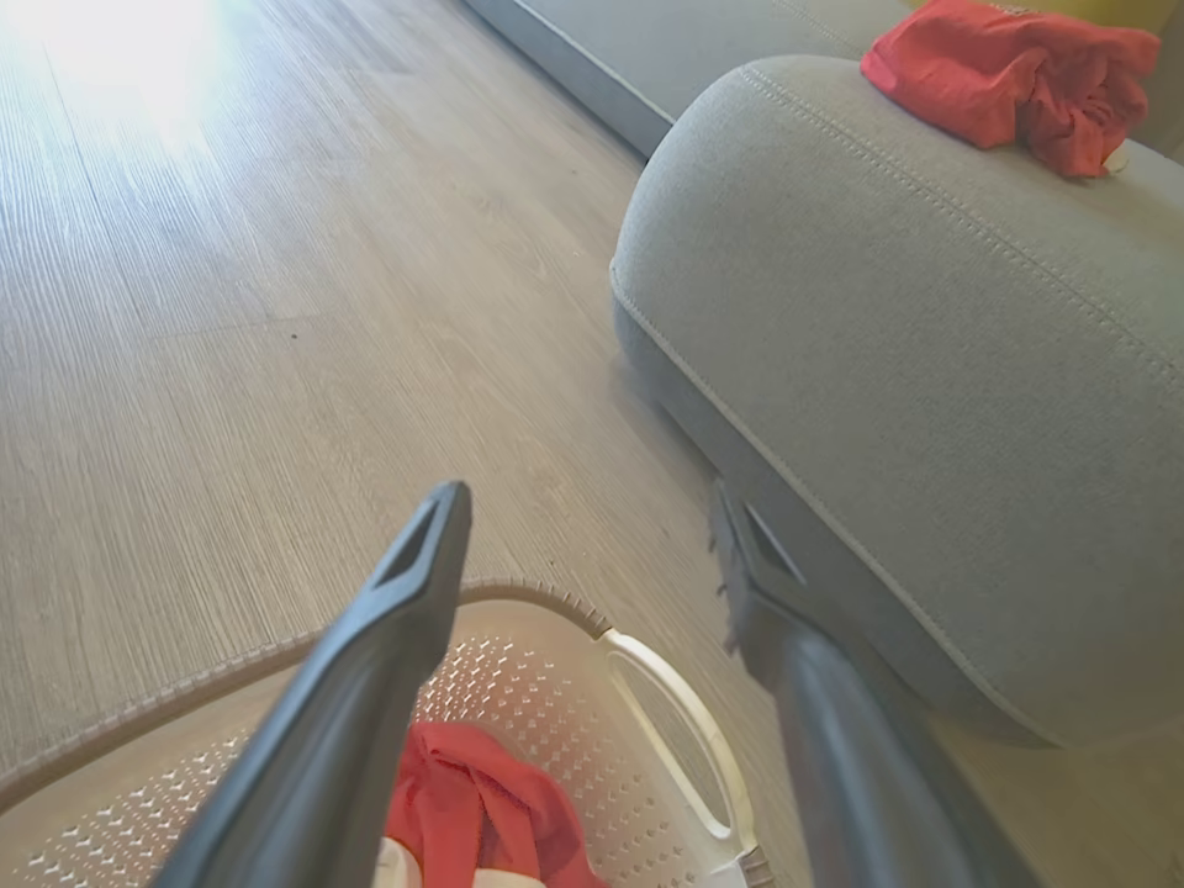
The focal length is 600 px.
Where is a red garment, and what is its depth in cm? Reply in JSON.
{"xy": [1003, 75], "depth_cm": 37.9}
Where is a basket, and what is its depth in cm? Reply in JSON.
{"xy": [548, 680], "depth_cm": 33.6}
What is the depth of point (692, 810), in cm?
28.0
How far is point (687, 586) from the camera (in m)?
0.537
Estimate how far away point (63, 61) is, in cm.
77.3
